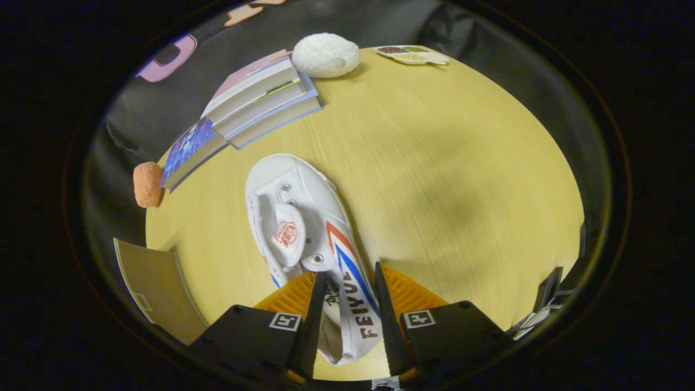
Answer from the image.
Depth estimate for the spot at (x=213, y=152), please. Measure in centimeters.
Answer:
26.1 cm
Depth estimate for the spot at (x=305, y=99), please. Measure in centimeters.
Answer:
21.6 cm
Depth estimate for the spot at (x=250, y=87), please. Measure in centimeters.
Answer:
16.7 cm
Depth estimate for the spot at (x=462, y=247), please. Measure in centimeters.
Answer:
14.3 cm
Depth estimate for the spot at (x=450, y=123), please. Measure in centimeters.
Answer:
20.0 cm
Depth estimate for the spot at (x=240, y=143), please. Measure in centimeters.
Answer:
24.4 cm
